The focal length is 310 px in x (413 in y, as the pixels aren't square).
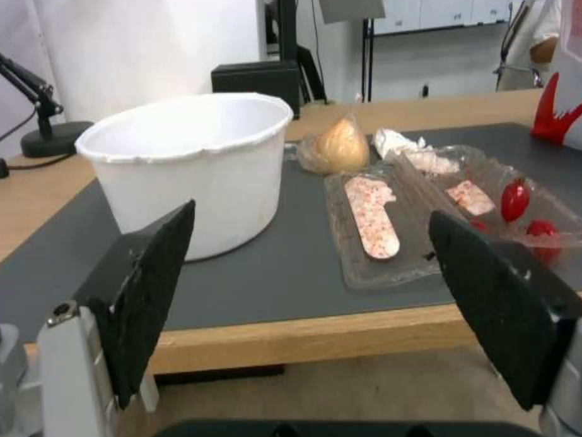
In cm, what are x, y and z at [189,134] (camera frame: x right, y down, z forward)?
(-14.9, -9.2, 44.6)

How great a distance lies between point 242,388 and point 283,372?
0.162 metres

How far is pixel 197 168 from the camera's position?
10.48 inches

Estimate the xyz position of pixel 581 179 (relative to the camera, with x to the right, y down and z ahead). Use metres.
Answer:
(0.380, -0.038, 0.403)

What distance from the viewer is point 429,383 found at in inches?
43.86

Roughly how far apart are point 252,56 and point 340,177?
504mm

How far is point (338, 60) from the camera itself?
9.463ft

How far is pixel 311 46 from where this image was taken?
2.841 metres

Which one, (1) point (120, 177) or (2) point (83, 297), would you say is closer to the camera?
(2) point (83, 297)

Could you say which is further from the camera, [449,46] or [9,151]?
[449,46]

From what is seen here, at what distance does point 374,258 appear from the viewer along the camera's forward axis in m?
0.303

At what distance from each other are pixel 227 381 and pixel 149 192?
3.396ft

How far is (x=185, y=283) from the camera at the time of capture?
11.55 inches

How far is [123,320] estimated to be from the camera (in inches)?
3.17

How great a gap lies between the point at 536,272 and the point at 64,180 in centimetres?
64.1

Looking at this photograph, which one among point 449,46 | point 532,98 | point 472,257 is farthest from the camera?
point 449,46

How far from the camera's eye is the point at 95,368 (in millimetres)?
71

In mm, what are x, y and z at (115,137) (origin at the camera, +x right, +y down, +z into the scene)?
(-216, -74, 370)

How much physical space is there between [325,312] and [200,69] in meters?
0.722

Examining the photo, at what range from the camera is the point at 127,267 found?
0.285 ft

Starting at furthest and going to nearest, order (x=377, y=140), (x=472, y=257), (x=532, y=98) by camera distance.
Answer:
(x=532, y=98) > (x=377, y=140) > (x=472, y=257)

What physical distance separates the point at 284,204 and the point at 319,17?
8.928ft
